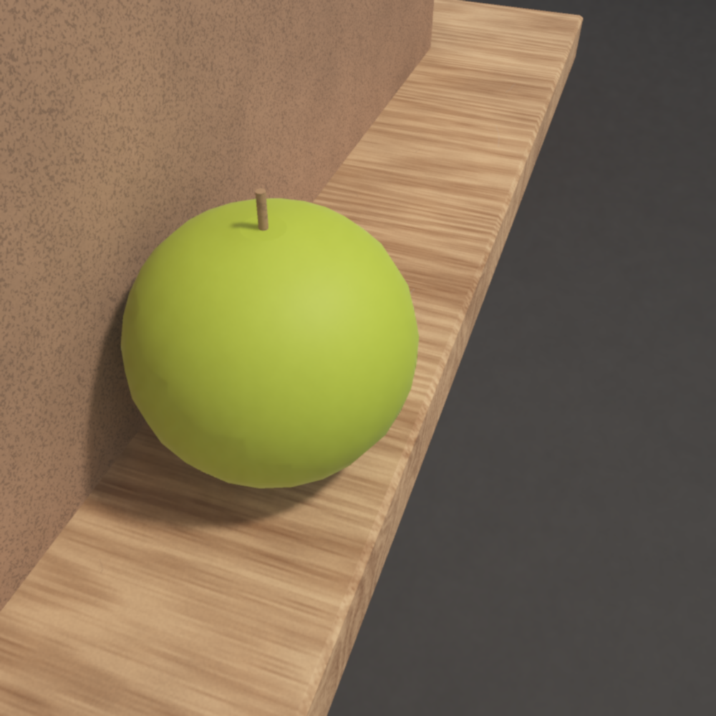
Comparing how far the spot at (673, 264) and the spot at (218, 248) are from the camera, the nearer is the spot at (218, 248).
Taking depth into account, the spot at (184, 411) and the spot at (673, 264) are 150 cm apart.
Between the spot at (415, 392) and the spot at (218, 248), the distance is 9 cm.
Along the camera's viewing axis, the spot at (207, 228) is 19 cm out.
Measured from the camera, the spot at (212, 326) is 18 cm away.
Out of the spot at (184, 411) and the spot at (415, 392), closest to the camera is the spot at (184, 411).
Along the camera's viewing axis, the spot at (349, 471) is 23 cm out.
